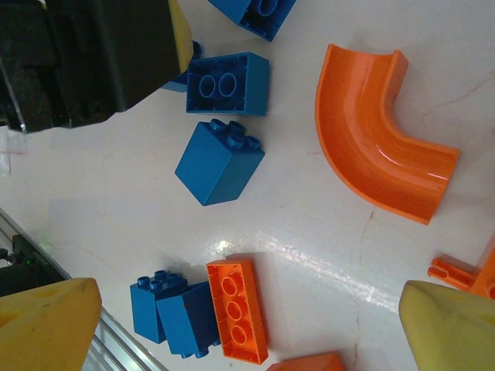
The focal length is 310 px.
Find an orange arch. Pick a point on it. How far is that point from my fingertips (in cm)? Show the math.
Where the fingertips would meet: pixel (250, 294), depth ≈ 9.4 cm
Orange arch: pixel (371, 148), depth ≈ 13.6 cm
Ahead = object depth − fingertip depth = 13.6 − 9.4 = 4.2 cm
Right of the fingertips ≈ 5.5 cm
Down from the fingertips ≈ -5.1 cm
Straight-line distance = √(ahead² + right² + down²) = √(4.2² + 5.5² + (-5.1)²) = 8.6 cm
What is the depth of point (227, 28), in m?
0.195
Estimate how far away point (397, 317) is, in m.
0.147
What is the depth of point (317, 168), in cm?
16.5
